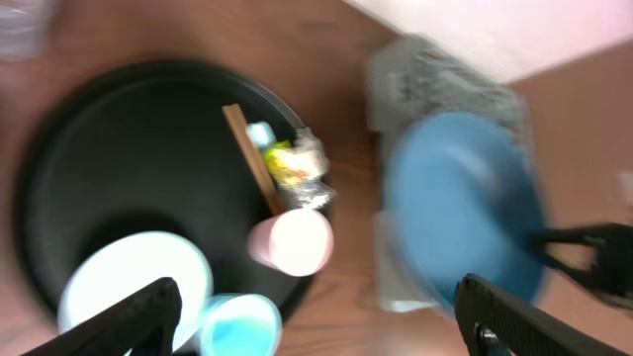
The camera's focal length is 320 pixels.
### Could the gripper sweep through the whole left half of the photo and hit the light blue bowl at (462, 197)? Return JSON.
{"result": "no"}

### If the photo were rotated 360 degrees, which side would the light blue bowl at (462, 197) end up on, left or right? Return JSON.
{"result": "right"}

